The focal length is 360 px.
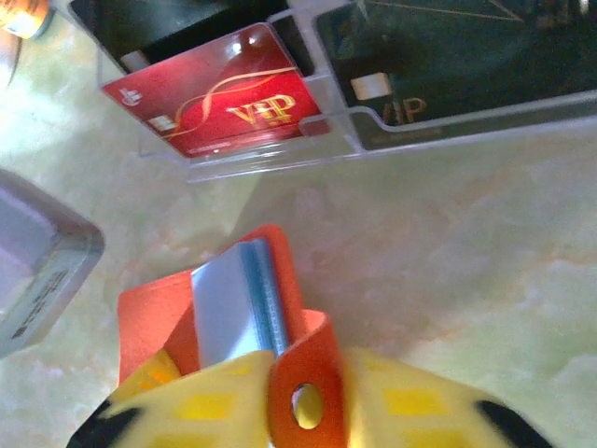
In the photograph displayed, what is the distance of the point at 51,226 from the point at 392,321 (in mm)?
111

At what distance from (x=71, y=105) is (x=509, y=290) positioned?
0.301 m

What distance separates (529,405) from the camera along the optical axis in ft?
0.366

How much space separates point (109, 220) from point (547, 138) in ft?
0.755

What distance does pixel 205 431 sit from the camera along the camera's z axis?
0.191 ft

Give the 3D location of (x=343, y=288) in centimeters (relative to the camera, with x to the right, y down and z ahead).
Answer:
(1.7, 2.6, 14.6)

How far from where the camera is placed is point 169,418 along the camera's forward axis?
63 millimetres

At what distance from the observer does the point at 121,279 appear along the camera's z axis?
8.45 inches

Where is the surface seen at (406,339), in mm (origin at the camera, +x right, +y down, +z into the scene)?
(38, 42, 132)

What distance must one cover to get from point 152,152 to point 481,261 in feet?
0.601

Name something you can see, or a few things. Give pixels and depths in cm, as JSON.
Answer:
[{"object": "red credit card", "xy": [224, 104], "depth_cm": 14.8}, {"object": "open holder", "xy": [233, 322], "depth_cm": 13.8}]

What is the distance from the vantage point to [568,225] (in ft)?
0.367

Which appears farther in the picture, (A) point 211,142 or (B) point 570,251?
(A) point 211,142

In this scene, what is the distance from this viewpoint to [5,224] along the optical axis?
0.082 meters

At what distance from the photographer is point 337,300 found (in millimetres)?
147

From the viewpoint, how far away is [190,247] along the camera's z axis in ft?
0.622

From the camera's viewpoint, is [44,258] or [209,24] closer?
[44,258]

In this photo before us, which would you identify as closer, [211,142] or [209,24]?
[209,24]
